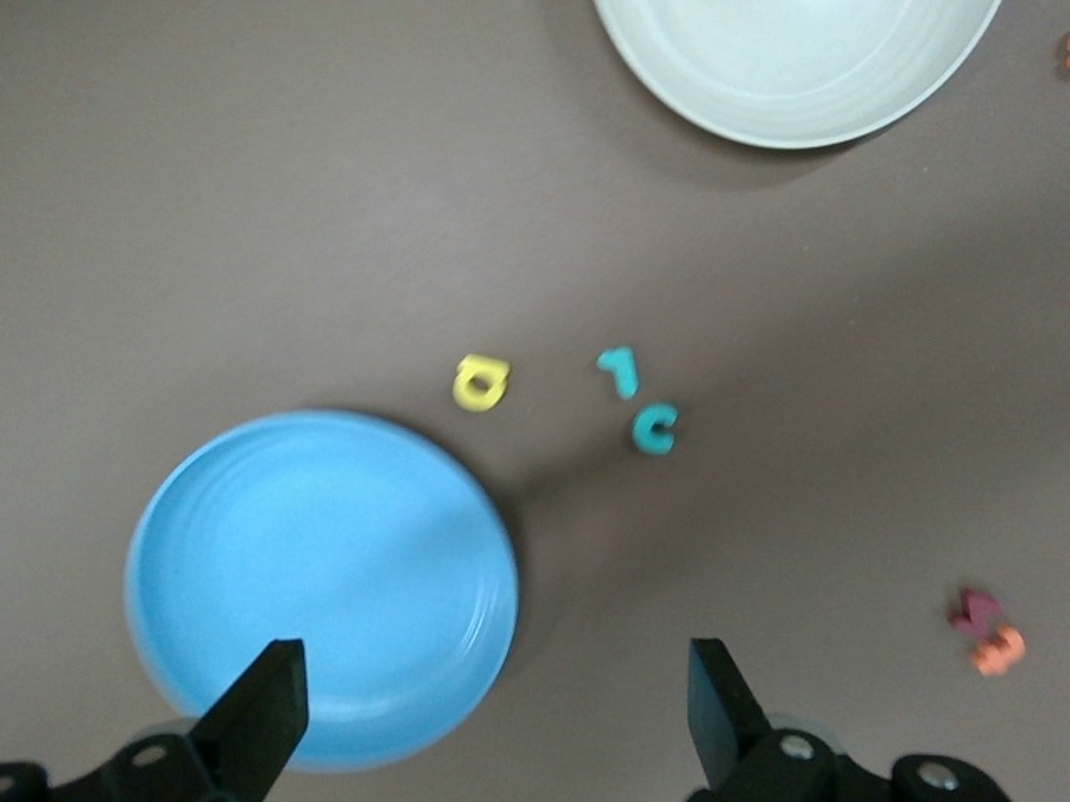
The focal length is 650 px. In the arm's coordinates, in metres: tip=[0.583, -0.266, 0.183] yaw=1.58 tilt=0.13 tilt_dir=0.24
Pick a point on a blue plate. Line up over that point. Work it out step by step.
Blue plate: at (331, 530)
Spot straight below the gripper: (510, 449)
Gap right in the image: about -0.096 m
Gap up in the image: about -0.040 m
Image right, in the arm's axes = (cos(yaw), sin(yaw)) = (cos(1.58), sin(1.58)) = (-0.009, 1.000)
Image up, in the arm's axes = (-sin(yaw), cos(yaw)) = (-1.000, -0.009)
Move = gap right * image right + gap up * image up = -0.096 * (-0.009, 1.000) + (-0.040) * (-1.000, -0.009) = (0.041, -0.096) m
Target = tip + move = (0.583, -0.266) + (0.041, -0.096) = (0.624, -0.362) m
Distance to move = sqrt(0.041^2 + (-0.096)^2) = 0.104 m
Already lined up (within 0.02 m)? 0.104 >= 0.02, so no
